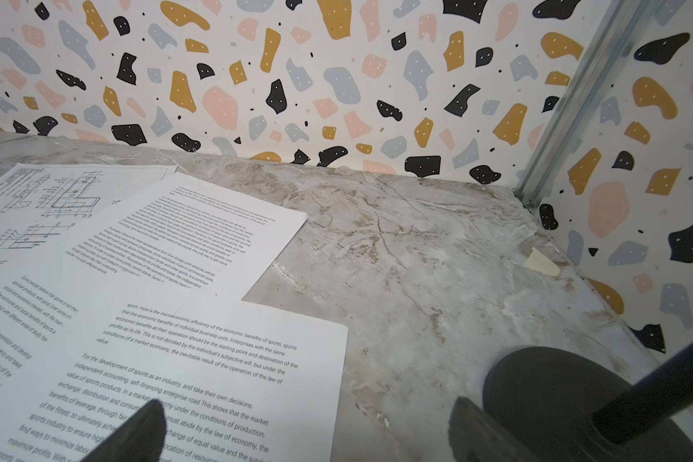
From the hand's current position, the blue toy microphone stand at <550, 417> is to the right.
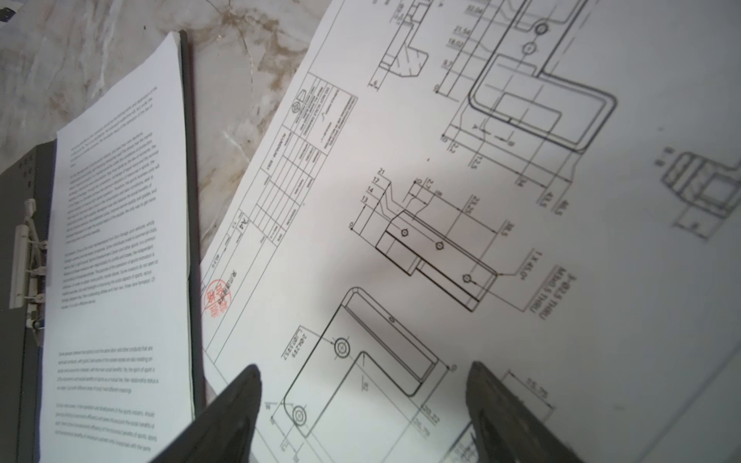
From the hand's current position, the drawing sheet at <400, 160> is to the right.
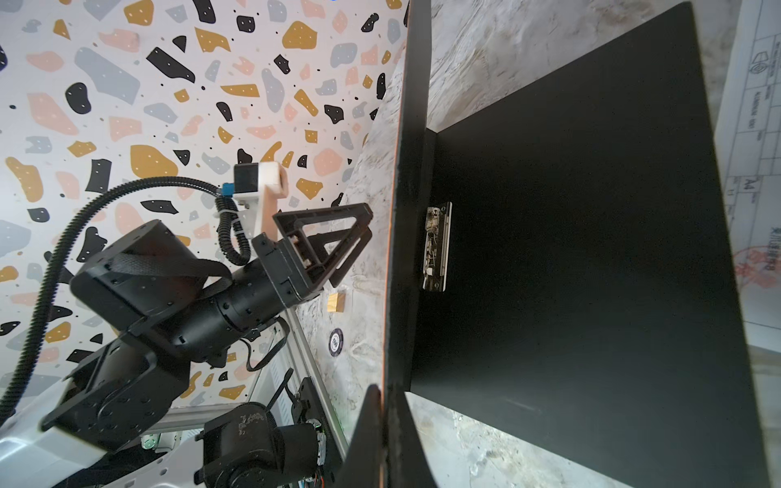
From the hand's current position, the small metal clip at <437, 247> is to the right.
